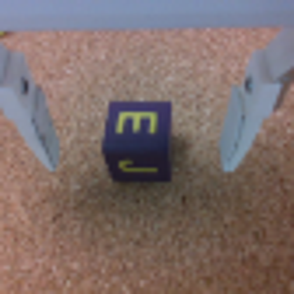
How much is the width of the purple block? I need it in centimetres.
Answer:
About 3.2cm.
